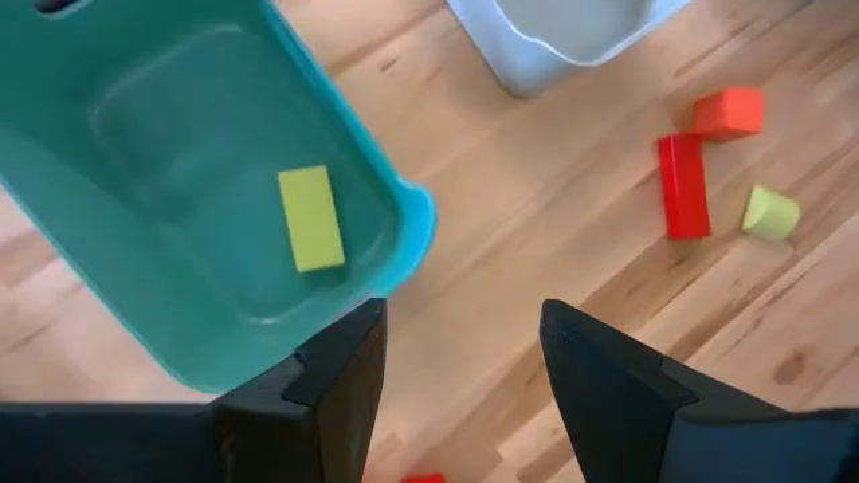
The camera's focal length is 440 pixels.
Prompt: How wide is the small deep red block located at (681, 146) where the fingers would close on it? Tell me briefly.
Response: I'd put it at 2.9 centimetres.

Prompt: What's the camera depth reading for the small deep red block located at (681, 146)? Tell me briefly.
Response: Estimated at 30.6 centimetres.

Prompt: Measure the small deep red block located at (681, 146) for me, longest side. Tell me briefly.
Response: I'd say 7.4 centimetres.

